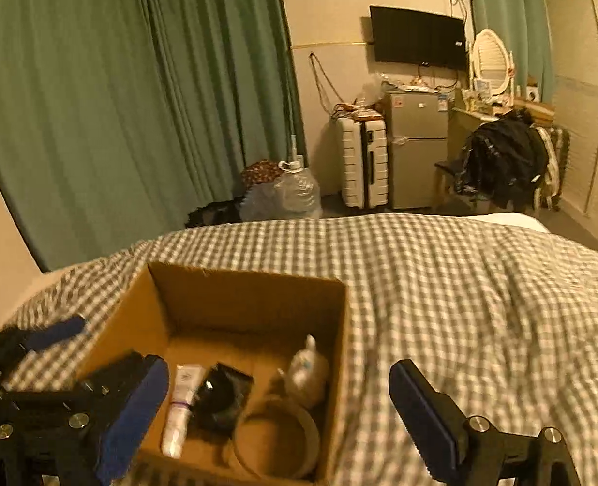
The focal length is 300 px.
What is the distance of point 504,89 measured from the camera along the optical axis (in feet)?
5.537

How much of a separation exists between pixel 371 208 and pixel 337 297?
5.766 feet

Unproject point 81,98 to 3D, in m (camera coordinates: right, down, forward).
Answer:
(-0.931, -0.680, 0.942)

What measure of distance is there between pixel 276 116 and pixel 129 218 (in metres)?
1.341

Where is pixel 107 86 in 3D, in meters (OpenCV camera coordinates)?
(-0.937, -0.827, 1.127)

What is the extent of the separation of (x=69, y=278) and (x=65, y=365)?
16.9 centimetres

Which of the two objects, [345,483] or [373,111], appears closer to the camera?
[345,483]

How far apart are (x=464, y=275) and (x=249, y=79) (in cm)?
211.2

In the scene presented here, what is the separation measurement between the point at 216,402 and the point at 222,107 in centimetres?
220.0

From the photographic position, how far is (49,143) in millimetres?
776

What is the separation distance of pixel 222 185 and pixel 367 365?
2226mm

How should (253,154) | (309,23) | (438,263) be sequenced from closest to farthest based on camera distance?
(438,263) < (309,23) < (253,154)

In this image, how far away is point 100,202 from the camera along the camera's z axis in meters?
1.092

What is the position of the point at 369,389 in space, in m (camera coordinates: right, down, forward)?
(0.076, 0.151, 0.281)

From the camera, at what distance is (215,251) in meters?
0.519

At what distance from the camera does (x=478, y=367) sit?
0.278 meters

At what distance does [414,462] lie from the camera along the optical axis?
0.202 metres

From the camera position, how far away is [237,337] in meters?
0.346

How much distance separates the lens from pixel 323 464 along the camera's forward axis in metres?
0.164

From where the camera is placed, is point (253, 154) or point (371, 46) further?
point (253, 154)

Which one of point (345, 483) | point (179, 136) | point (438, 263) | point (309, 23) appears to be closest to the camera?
point (345, 483)

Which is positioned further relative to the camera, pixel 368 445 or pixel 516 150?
pixel 516 150

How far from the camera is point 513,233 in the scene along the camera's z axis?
18.46 inches
